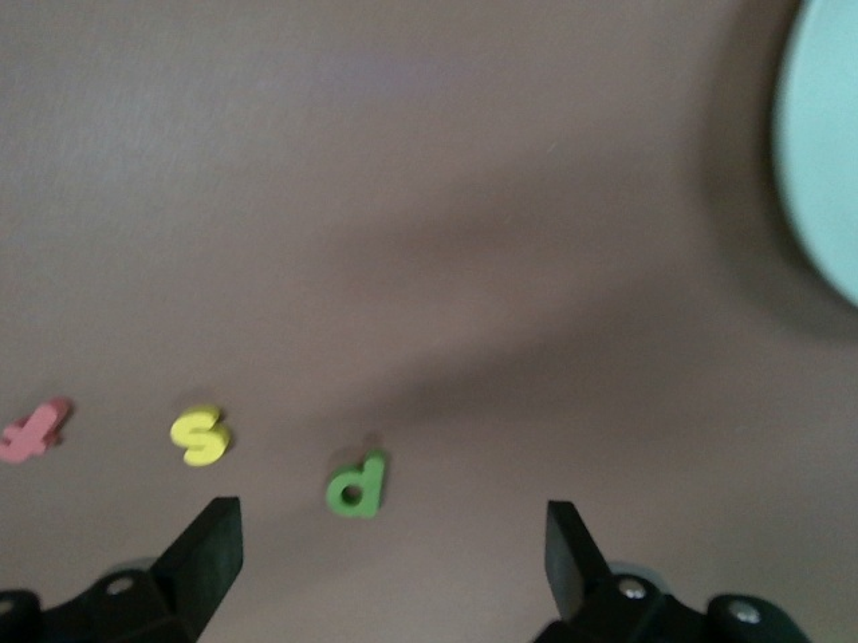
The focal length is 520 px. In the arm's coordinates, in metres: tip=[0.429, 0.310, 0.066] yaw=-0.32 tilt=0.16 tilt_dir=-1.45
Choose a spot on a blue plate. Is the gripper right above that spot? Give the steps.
Blue plate: pixel (818, 90)
Going straight down, the gripper lands at: (395, 411)
Gap right in the picture ~ 0.169 m
Gap up in the picture ~ 0.135 m
Picture right, in the arm's axes = (cos(yaw), sin(yaw)) = (cos(-0.32), sin(-0.32)) = (0.949, -0.315)
Picture up, in the arm's axes = (-sin(yaw), cos(yaw)) = (0.315, 0.949)
Move = gap right * picture right + gap up * picture up = 0.169 * (0.949, -0.315) + 0.135 * (0.315, 0.949) = (0.203, 0.075) m
Target = tip + move = (0.429, 0.310) + (0.203, 0.075) = (0.632, 0.385) m
Distance to move = sqrt(0.203**2 + 0.075**2) = 0.216 m
Lined up (within 0.02 m)? 0.216 >= 0.02, so no
